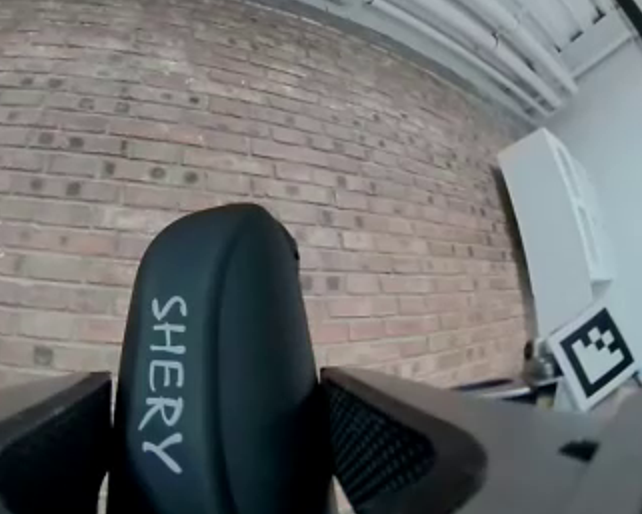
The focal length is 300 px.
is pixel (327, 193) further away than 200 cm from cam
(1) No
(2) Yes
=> (1) No
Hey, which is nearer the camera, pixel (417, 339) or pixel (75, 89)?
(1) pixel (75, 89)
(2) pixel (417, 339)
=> (1) pixel (75, 89)
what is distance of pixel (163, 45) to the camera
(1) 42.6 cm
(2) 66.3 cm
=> (2) 66.3 cm
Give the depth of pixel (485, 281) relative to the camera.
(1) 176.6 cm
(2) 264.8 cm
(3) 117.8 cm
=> (3) 117.8 cm
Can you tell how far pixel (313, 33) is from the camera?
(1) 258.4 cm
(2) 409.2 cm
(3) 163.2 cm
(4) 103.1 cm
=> (4) 103.1 cm
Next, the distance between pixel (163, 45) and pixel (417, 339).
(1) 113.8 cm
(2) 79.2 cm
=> (1) 113.8 cm
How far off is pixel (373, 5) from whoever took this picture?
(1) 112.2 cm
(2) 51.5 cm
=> (1) 112.2 cm
